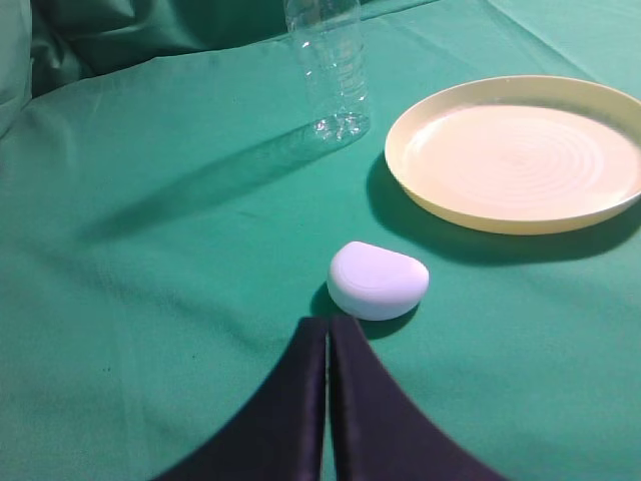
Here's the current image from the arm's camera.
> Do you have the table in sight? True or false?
true
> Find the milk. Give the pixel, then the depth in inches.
no milk in this image
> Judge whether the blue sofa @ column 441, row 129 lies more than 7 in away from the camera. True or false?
not visible
